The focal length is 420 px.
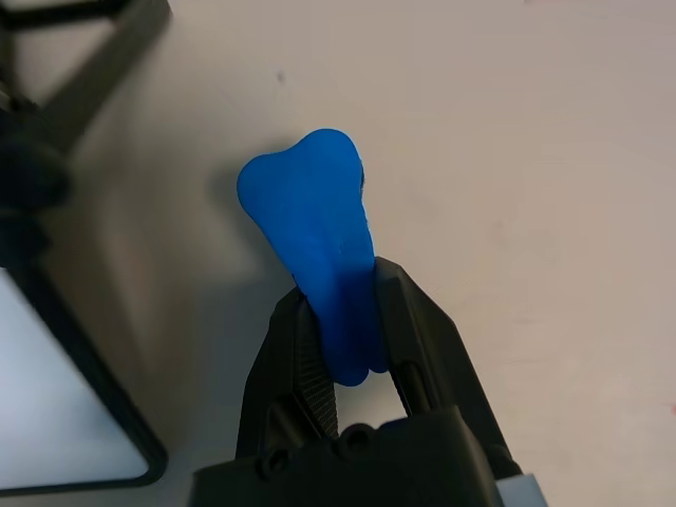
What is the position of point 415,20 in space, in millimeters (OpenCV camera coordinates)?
(31, -87, 154)

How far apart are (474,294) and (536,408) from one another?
0.05 m

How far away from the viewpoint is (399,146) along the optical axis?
6.15 inches

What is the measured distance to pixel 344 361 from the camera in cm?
12.6

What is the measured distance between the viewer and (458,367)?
0.09 metres

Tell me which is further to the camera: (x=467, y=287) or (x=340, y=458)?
(x=467, y=287)

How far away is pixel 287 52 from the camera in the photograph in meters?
0.15

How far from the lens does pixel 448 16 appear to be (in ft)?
0.51

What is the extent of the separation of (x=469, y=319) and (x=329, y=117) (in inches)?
3.71

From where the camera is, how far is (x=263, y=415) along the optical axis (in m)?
0.09

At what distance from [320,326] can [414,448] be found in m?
0.06

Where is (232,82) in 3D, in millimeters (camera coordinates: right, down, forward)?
(-36, -62, 150)

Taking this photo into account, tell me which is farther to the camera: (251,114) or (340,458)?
(251,114)

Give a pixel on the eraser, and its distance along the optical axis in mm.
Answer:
(318, 248), 120 mm

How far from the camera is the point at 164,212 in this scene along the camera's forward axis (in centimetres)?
15.2

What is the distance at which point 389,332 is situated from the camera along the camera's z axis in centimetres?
9.3

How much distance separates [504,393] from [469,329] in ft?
0.10
